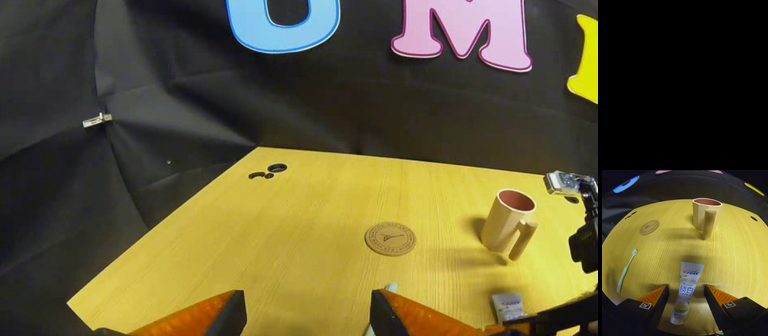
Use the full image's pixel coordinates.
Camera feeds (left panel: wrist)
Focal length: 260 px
Query: How far does the cup near (x=508, y=223) sit from pixel (x=165, y=85)? Tell me briefly.
Result: Straight line: 886 mm.
Query: Work out which of the toothpaste near (x=508, y=305) and pixel (x=113, y=83) is closer to the camera. Tell me briefly.
Result: The toothpaste near (x=508, y=305), it seems.
Query: Give me the depth of the coaster near (x=389, y=239). Tell me briefly.
Result: The camera is 401 mm from the coaster near (x=389, y=239).
Query: From this vantage point, how far off is pixel (x=228, y=51)? Tell me briefly.
Result: It's roughly 607 mm from the lens.
Query: i need the depth for the cup near (x=508, y=223)
Tell me briefly.
Result: Somewhere near 300 mm.
Query: What depth would a depth sensor at the camera report for pixel (x=380, y=161)? Tell me briefly.
Result: Pixel (x=380, y=161) sits about 697 mm away.
